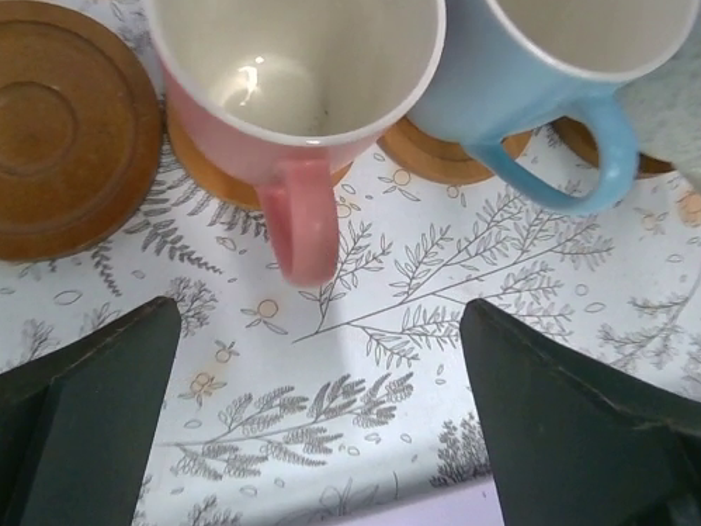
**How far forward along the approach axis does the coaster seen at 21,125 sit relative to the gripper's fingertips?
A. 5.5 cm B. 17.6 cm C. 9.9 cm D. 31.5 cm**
C.

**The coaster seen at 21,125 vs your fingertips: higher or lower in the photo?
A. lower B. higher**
B.

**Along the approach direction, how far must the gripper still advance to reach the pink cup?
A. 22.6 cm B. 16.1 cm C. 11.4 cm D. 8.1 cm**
C.

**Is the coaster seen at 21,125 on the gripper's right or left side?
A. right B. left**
B.

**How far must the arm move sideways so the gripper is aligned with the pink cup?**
Left 0.9 cm.

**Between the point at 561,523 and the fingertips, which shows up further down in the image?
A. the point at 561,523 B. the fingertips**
A.

